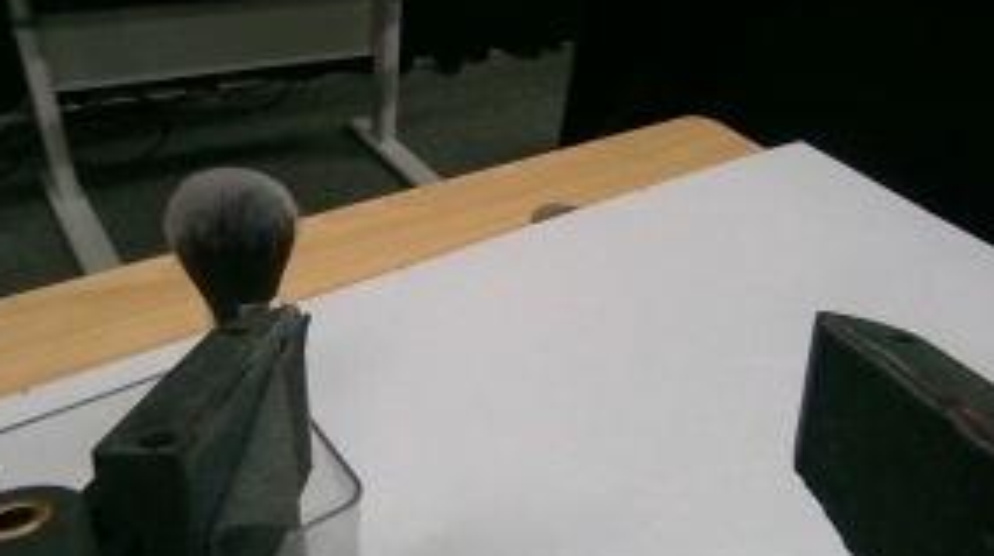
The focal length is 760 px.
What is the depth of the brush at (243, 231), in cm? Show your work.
Physical span ≈ 3.6 cm
Endpoints: (178, 264), (297, 204)
Apparent span = √((297 - 178)² + (264 - 204)²) = 133 px
Distance from the camera = focal length · physical span / apparent span = 760 · 3.6 / 133 = 20.6 cm
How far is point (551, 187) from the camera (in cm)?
57.8
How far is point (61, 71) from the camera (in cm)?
150.4
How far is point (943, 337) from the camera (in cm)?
45.5
